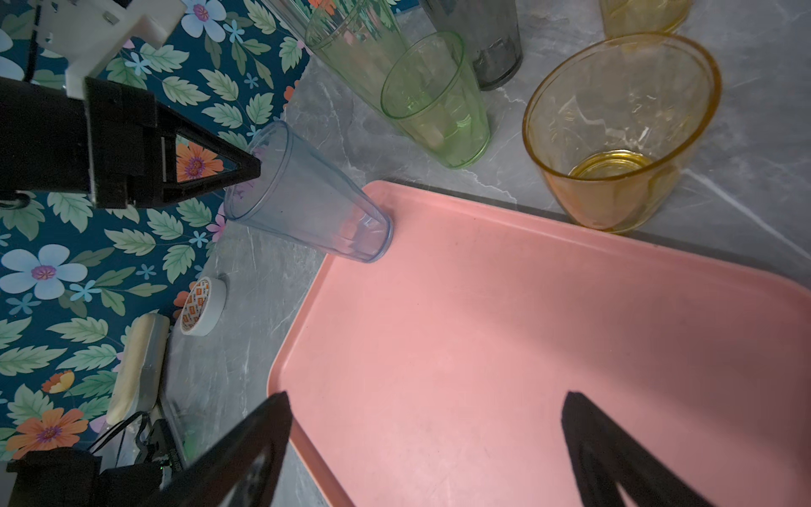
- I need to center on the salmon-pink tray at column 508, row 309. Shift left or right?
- From what I can see, right.
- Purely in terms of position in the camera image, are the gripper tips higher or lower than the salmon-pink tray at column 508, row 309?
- The gripper tips are lower in the camera image.
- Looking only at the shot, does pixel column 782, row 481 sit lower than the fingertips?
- Yes.
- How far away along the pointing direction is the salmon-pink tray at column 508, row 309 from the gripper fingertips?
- Approximately 116 mm.
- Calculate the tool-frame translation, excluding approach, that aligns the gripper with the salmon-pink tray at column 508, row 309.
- It's 69 mm right and 55 mm down in the gripper's frame.
